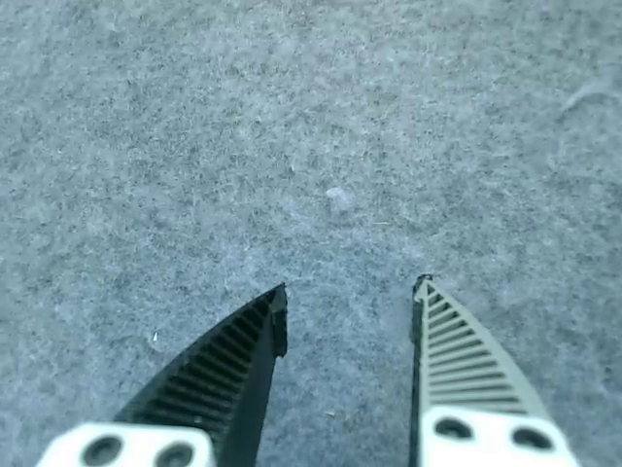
[request] distance from camera to point (528, 134)?
[reply] Approximately 14.4 centimetres.
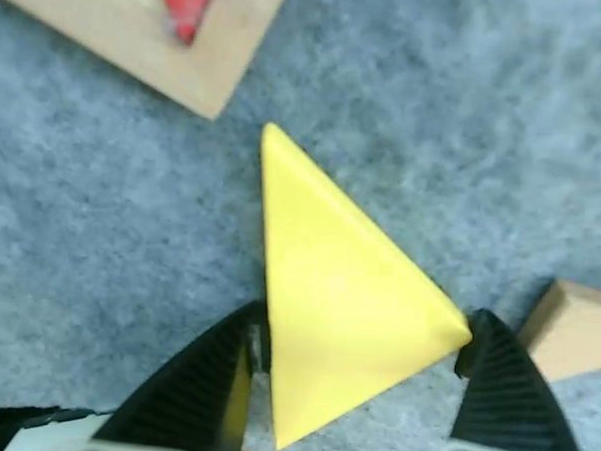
[request] distance from camera to point (50, 303)?
[reply] Approximately 12.4 centimetres.
